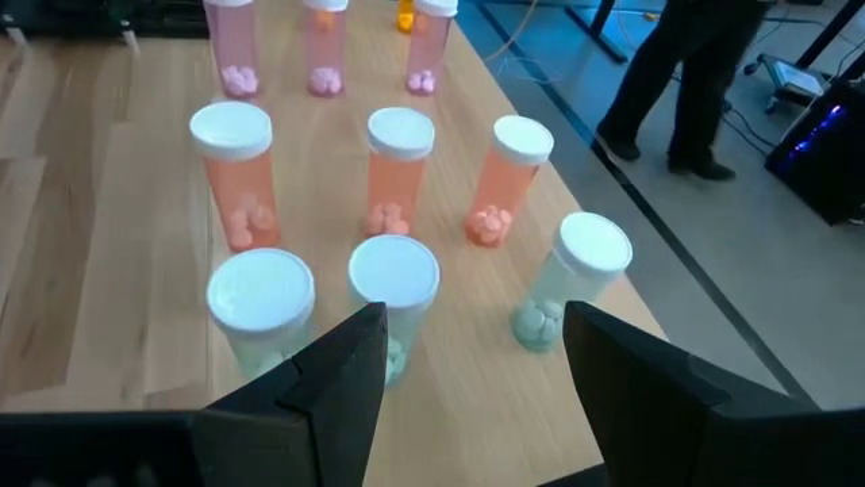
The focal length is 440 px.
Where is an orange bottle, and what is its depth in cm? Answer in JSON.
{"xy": [521, 149], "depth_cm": 18.1}
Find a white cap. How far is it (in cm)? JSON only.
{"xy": [230, 126], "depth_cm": 15.2}
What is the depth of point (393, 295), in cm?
12.1
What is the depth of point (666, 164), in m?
2.135
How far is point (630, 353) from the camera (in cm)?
7.6
